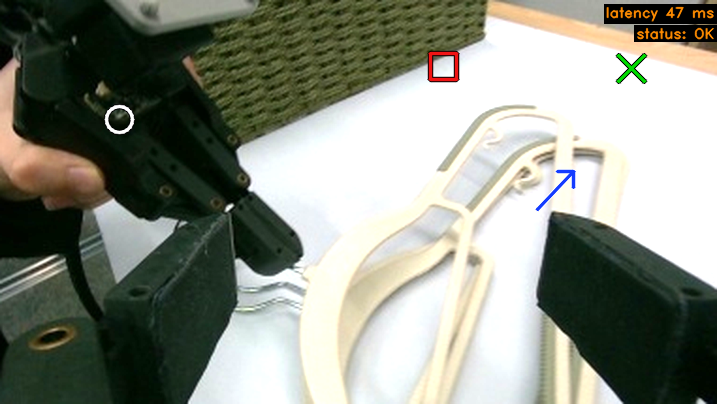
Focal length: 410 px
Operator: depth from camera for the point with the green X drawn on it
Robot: Roughly 0.388 metres.
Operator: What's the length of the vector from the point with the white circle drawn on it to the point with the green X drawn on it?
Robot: Around 0.429 metres, point to point.
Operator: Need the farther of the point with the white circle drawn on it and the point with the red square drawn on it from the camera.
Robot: Looks like the point with the red square drawn on it.
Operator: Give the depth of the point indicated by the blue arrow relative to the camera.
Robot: Its depth is about 0.291 metres.
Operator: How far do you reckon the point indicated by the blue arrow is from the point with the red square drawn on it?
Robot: roughly 0.198 metres
